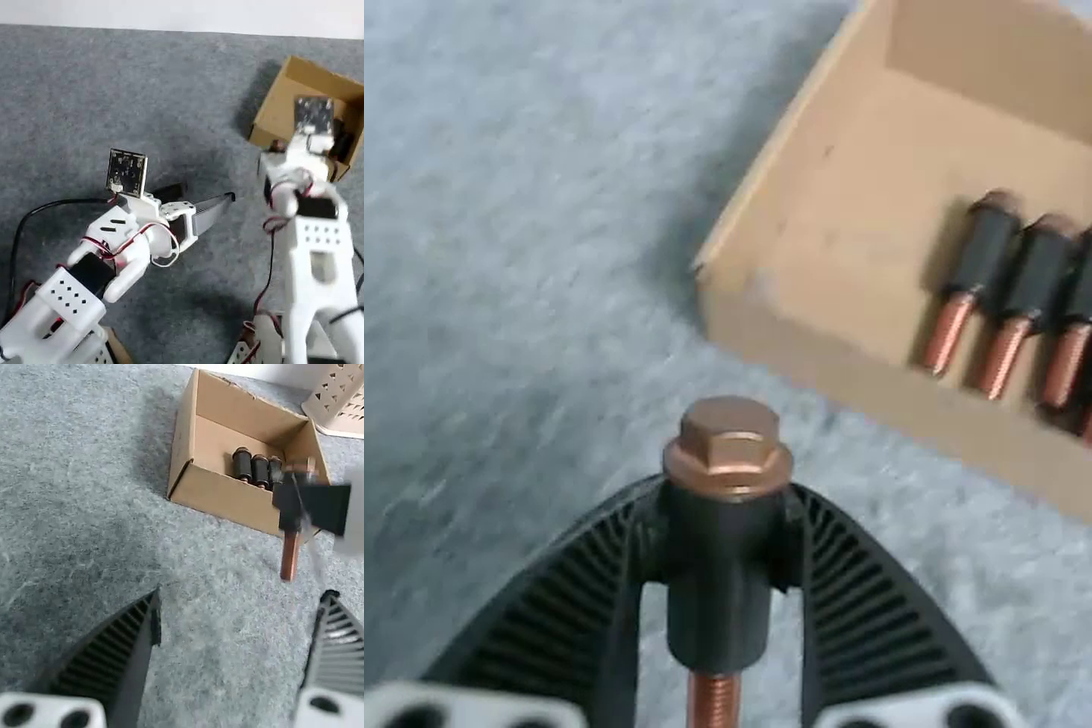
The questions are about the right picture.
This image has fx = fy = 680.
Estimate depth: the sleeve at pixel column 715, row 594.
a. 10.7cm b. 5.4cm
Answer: a
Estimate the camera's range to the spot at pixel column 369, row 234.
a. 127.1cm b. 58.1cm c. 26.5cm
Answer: c
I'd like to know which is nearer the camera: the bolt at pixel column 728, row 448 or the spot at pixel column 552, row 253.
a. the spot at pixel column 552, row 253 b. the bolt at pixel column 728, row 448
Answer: b
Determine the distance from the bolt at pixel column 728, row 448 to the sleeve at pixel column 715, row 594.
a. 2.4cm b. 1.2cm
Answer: a
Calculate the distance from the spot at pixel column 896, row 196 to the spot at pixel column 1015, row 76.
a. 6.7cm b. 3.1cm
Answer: a
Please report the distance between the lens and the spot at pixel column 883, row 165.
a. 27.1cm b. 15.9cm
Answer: a
